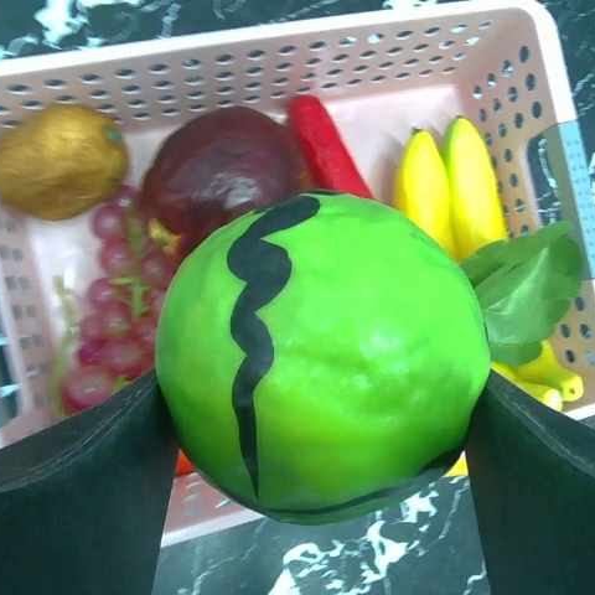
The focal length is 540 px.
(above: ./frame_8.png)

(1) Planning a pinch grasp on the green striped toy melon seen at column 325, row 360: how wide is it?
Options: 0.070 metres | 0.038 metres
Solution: 0.070 metres
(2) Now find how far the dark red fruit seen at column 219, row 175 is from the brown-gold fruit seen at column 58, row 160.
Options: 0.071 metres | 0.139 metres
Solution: 0.071 metres
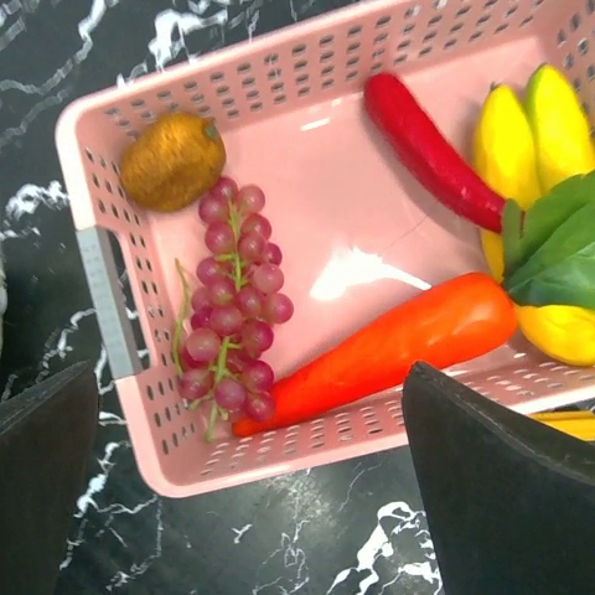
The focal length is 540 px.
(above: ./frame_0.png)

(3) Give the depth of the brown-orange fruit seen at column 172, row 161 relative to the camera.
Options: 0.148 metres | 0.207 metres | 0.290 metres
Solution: 0.290 metres
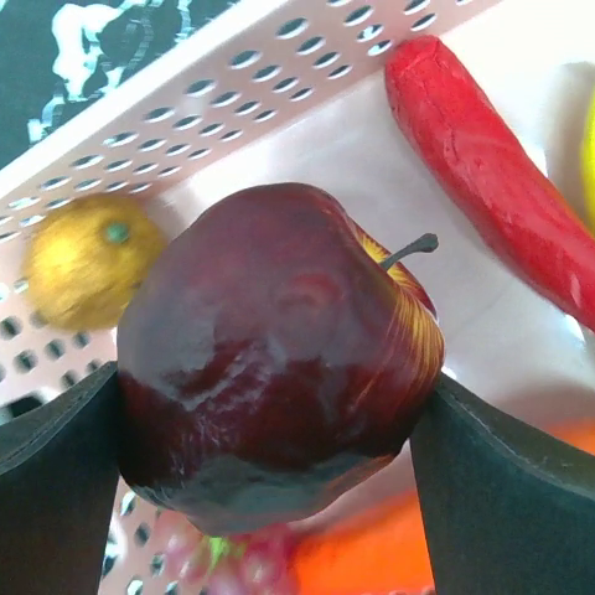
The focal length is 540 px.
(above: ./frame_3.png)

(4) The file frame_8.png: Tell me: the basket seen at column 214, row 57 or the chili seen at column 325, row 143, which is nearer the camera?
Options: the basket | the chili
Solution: the basket
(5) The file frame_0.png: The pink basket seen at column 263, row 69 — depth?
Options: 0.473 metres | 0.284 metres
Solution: 0.284 metres
